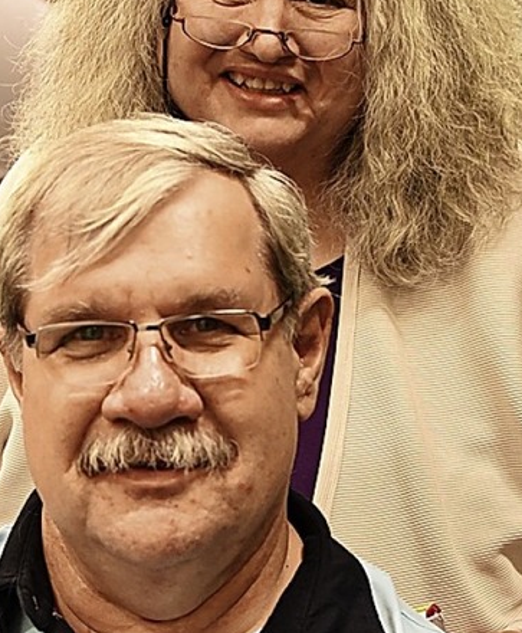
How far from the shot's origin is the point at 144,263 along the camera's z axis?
137 cm

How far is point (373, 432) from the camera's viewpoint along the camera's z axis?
181 centimetres

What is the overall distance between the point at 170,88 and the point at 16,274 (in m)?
0.48

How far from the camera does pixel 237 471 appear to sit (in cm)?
137

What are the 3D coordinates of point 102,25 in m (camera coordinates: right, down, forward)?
(-0.16, -0.30, 1.89)

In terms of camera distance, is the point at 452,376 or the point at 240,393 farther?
the point at 452,376

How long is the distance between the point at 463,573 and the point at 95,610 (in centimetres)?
50

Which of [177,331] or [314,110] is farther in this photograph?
[314,110]

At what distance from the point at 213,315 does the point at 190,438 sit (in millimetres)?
96

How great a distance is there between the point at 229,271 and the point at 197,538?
205 mm

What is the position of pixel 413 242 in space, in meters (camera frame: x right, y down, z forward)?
(0.15, -0.08, 1.85)

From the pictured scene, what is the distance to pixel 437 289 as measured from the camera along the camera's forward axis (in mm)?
1861

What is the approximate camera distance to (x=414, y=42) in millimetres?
1807

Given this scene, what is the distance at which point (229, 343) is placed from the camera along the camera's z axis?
1384mm

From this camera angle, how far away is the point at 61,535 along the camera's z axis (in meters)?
1.43

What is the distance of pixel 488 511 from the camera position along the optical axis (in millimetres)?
1830

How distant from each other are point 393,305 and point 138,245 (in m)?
0.54

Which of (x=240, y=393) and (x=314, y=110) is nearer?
(x=240, y=393)

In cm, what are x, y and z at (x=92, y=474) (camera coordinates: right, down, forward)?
(-13, 12, 136)

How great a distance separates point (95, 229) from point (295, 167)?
0.51m

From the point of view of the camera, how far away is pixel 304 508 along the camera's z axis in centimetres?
152
